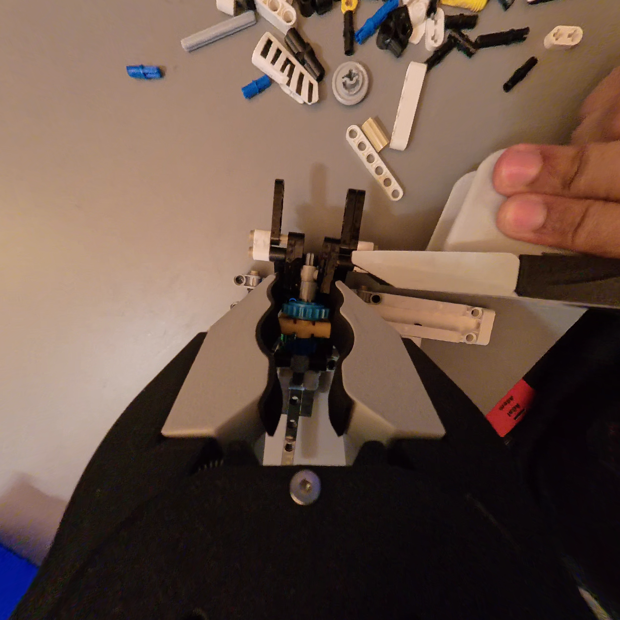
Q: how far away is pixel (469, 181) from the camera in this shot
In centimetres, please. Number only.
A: 12.9
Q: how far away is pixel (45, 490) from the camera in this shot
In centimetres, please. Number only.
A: 21.3
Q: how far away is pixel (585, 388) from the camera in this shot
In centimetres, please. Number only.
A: 18.8
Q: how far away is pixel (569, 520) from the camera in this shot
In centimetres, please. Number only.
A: 19.0
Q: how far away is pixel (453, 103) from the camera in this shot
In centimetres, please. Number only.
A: 14.1
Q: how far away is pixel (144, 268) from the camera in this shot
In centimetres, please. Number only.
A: 16.6
